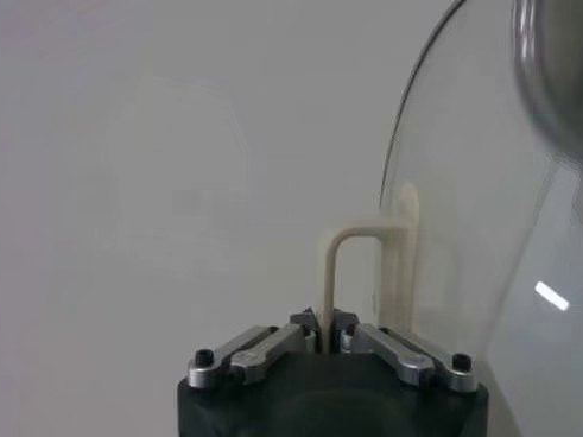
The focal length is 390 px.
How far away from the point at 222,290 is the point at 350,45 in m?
0.41

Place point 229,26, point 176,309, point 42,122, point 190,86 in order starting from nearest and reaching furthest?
point 229,26
point 190,86
point 42,122
point 176,309

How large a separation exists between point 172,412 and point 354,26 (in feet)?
2.37

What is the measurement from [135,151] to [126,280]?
0.719 feet

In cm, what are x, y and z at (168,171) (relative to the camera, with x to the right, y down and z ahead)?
(-17.3, -6.6, 55.7)

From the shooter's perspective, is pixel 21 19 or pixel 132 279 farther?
pixel 132 279

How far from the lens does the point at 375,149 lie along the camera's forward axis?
1.679ft

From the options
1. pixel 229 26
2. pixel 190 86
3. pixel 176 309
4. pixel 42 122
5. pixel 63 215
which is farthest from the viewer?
pixel 176 309

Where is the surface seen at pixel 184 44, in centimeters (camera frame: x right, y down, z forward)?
(-13.1, -21.3, 48.4)

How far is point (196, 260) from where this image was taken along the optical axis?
61.1 cm

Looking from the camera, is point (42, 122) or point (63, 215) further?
point (63, 215)

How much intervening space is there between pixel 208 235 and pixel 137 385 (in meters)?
0.35

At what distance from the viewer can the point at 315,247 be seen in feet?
1.91

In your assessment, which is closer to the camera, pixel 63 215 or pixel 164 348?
pixel 63 215

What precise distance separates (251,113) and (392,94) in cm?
18.0

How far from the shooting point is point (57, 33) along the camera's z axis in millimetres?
495

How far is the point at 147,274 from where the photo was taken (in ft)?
2.07

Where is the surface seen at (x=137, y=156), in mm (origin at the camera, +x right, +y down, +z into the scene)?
(-216, -87, 555)

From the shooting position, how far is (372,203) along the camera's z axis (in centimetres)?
54.7

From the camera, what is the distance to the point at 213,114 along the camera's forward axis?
1.687 feet

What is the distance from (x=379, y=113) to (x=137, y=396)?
65.7 centimetres

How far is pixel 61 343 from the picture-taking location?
0.70 meters

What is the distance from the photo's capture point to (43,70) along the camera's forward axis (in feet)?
1.70
